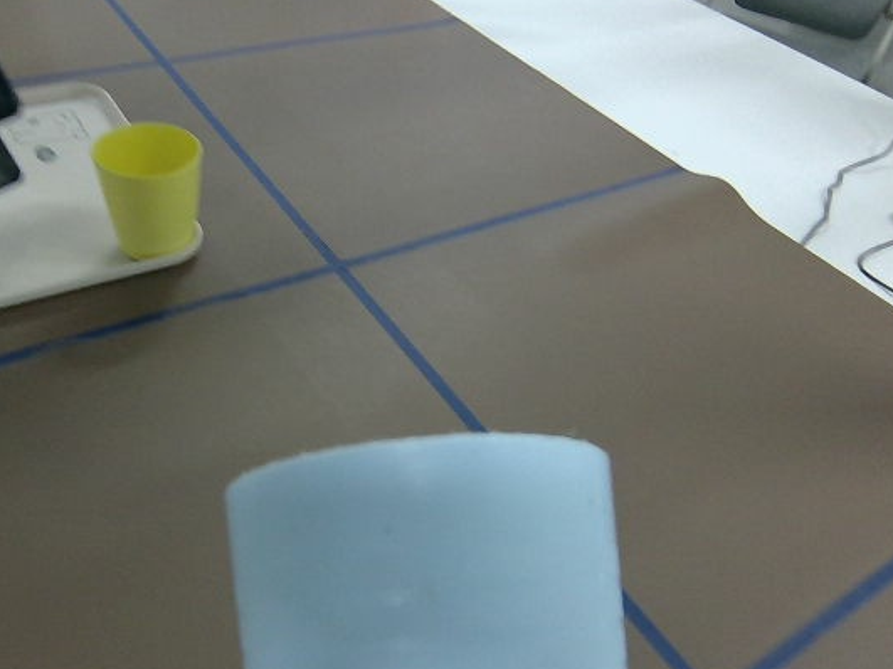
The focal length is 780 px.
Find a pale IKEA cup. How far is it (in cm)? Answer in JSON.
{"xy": [431, 602], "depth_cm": 11.4}
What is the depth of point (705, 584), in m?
0.443
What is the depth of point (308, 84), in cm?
84.2
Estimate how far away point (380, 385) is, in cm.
53.0
